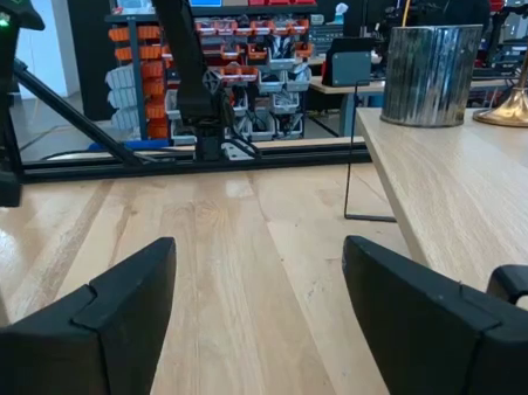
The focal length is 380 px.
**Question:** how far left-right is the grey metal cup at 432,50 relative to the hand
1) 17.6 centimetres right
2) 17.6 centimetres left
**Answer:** 1

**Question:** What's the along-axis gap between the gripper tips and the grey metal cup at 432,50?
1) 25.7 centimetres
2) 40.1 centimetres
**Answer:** 1

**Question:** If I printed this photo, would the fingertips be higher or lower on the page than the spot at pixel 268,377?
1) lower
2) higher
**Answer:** 2

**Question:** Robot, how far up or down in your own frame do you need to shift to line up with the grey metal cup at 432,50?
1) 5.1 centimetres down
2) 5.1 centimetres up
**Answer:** 2

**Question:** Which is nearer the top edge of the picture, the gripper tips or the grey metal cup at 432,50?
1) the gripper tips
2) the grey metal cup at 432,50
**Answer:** 2

